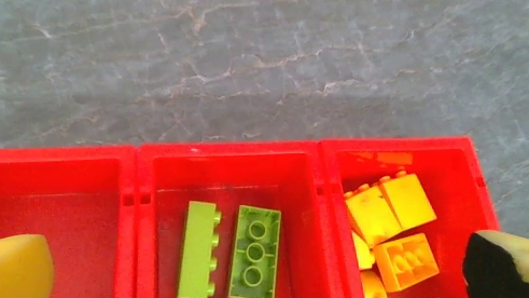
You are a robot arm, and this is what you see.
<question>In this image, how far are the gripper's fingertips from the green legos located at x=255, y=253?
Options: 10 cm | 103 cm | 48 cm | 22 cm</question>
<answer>22 cm</answer>
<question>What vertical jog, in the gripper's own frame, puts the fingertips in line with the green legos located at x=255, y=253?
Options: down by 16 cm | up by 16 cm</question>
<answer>down by 16 cm</answer>
